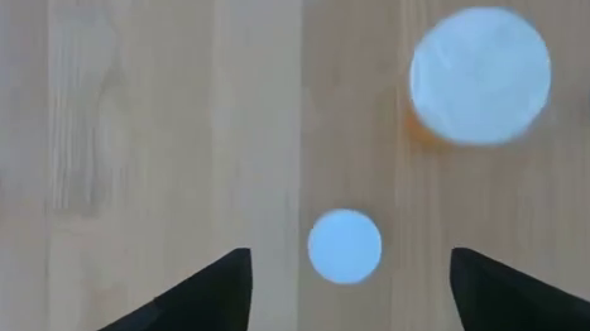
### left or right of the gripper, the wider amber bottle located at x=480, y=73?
right

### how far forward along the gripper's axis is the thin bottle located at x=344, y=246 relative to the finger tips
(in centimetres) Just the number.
3.2

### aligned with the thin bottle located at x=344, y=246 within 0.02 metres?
Yes.

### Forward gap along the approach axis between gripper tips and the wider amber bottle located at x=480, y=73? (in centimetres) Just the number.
4.1

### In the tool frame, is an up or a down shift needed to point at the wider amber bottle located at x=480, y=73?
up

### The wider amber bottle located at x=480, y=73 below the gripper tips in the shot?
No.

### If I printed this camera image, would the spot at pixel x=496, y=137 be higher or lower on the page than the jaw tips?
Higher.

